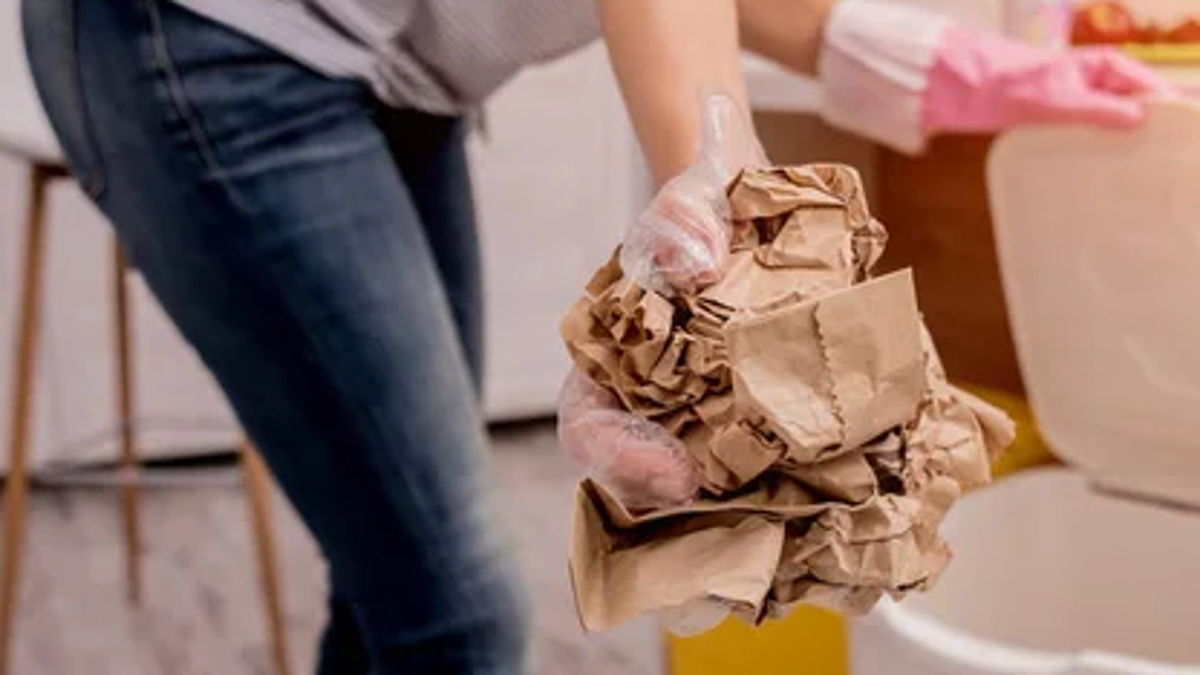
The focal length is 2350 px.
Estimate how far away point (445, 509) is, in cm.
164.0
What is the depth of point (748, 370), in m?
1.249
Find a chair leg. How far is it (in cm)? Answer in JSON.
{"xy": [21, 434], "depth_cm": 283.0}
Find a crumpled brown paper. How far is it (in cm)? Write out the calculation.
Position in the image: (777, 419)
Edge pixels: (725, 604), (852, 171)
Size in pixels = √((852 − 725)² + (604 − 171)²) = 451 px
Actual size ≈ 24.4 cm
Depth = focal length × actual size / size in pixels = 2350 × 24.4 / 451 = 127.1 cm
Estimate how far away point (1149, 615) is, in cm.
211.1
